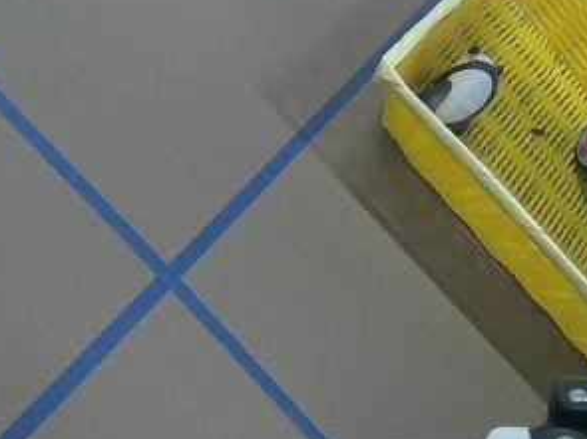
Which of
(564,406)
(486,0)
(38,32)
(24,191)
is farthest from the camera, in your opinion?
(486,0)

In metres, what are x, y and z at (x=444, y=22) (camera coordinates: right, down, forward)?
(0.097, -0.128, 0.645)

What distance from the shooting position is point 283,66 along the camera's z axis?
622 millimetres

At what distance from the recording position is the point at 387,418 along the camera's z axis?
0.55 meters

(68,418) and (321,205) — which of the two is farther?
(321,205)

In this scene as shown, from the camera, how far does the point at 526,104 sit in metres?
0.76

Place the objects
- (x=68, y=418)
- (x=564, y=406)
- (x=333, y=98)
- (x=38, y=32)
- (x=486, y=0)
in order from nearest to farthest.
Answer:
1. (x=564, y=406)
2. (x=68, y=418)
3. (x=38, y=32)
4. (x=333, y=98)
5. (x=486, y=0)

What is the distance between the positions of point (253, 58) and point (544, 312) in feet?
0.89

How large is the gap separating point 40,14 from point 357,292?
9.76 inches

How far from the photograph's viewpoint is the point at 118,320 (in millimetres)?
466

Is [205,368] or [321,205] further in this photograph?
[321,205]

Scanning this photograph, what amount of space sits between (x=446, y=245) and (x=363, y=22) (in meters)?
0.17

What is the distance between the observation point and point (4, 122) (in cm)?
47.5

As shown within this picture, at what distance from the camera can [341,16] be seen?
0.68 m

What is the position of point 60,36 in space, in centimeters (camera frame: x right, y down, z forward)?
(-13.1, -10.3, 52.2)

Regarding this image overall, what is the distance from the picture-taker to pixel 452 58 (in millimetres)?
722

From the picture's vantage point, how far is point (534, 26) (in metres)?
0.80

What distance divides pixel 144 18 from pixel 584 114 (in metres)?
0.40

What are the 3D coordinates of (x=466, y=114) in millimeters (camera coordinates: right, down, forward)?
(113, -69, 651)

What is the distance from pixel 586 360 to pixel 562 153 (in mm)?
171

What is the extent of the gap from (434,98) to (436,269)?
0.387 ft

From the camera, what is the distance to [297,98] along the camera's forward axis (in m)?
0.62
